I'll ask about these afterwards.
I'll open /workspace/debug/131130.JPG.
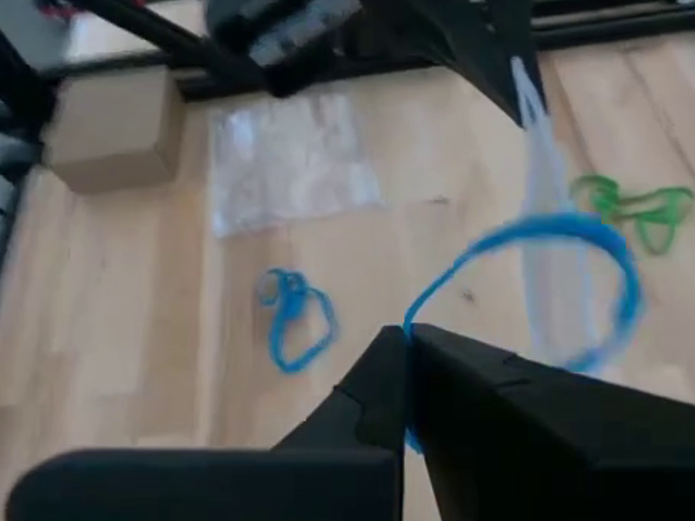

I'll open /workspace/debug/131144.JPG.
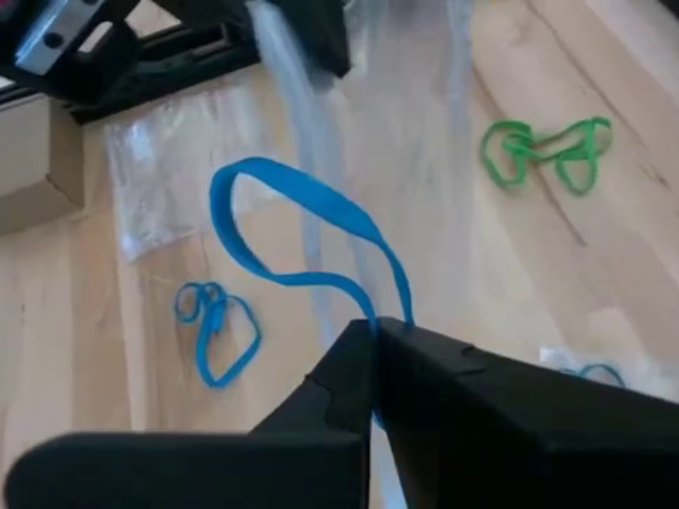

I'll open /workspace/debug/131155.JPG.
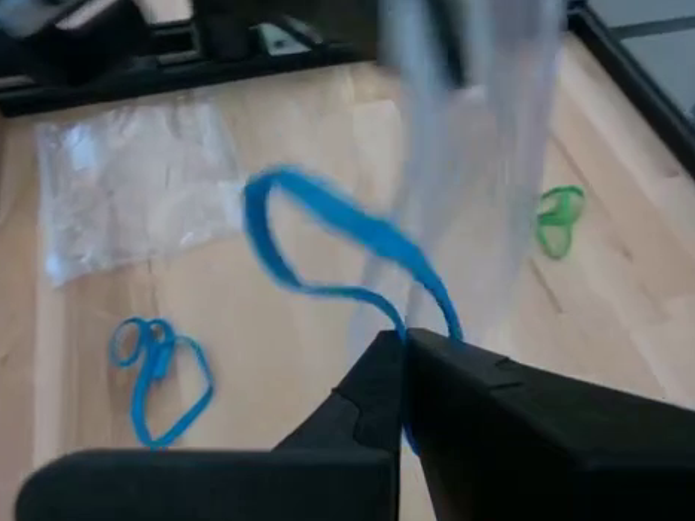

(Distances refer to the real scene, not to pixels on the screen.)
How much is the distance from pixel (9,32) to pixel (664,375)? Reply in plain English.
39cm
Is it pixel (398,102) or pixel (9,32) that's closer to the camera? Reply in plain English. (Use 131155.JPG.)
It looks like pixel (9,32) is nearer.
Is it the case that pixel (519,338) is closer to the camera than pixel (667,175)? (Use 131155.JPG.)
yes
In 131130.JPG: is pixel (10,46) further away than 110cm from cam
no
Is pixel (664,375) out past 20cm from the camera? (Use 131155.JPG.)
yes
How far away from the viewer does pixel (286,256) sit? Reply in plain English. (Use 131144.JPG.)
Looks like 37cm.
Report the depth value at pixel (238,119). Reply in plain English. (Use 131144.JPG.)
Maybe 44cm.
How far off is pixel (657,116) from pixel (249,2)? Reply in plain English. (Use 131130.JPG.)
They're about 44cm apart.
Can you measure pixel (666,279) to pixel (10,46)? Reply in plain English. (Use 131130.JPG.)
I'd say 62cm.
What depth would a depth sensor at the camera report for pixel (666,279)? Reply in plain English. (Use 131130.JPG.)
Estimated at 39cm.
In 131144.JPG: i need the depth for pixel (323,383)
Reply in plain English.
The depth is 7cm.
